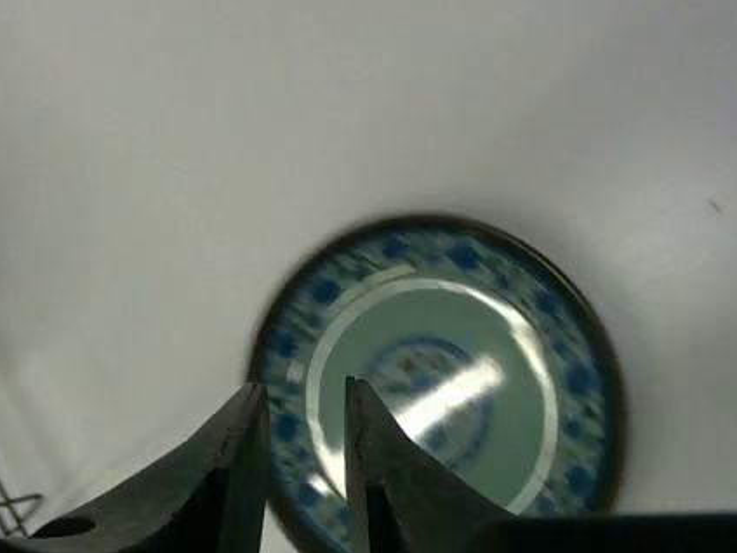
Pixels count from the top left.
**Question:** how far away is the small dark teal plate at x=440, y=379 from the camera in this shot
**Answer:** 0.270 metres

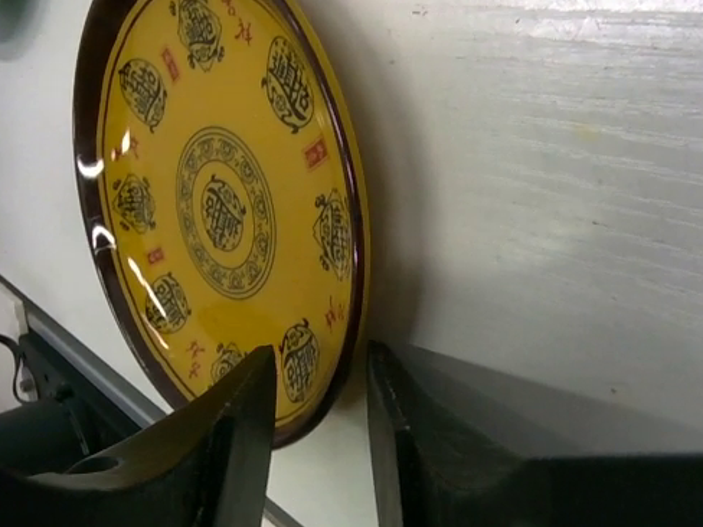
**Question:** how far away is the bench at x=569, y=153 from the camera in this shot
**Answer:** 0.106 metres

